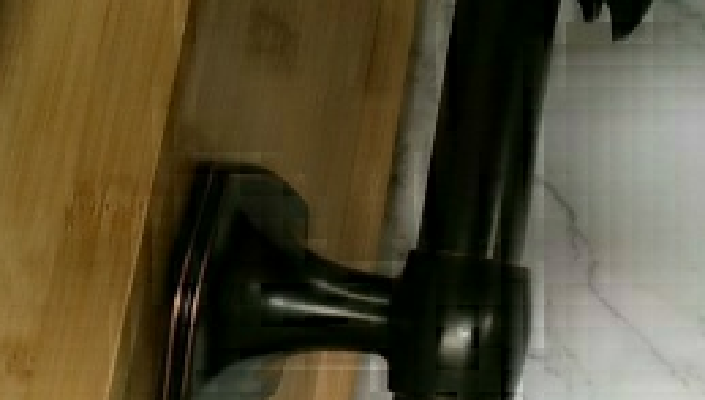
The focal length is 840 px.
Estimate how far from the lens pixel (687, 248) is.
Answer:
9.0 inches
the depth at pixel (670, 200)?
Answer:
9.1 inches
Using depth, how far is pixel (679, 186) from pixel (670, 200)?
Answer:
0.2 inches
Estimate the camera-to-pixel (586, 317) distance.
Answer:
9.3 inches
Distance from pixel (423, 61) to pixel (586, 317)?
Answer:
3.5 inches
